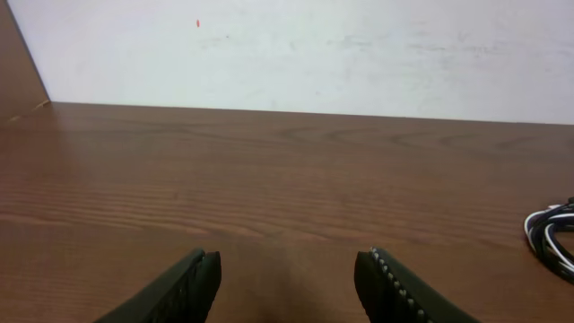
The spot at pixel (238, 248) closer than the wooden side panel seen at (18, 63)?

Yep

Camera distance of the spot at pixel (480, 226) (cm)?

Approximately 34.5 centimetres

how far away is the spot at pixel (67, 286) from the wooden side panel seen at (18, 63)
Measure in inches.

Approximately 21.3 inches

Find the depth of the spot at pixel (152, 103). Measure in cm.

Approximately 62.6 centimetres

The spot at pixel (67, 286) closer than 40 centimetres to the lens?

Yep

